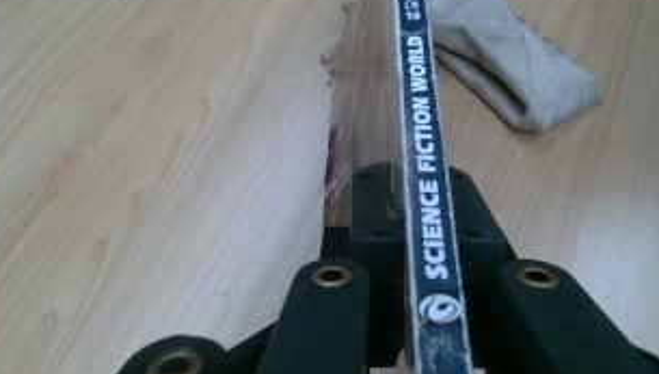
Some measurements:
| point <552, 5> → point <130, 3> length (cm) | 34 |
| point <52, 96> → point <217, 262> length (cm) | 19 |
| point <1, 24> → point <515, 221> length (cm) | 43 |
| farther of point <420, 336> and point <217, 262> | point <217, 262> |
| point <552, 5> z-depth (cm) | 35 |
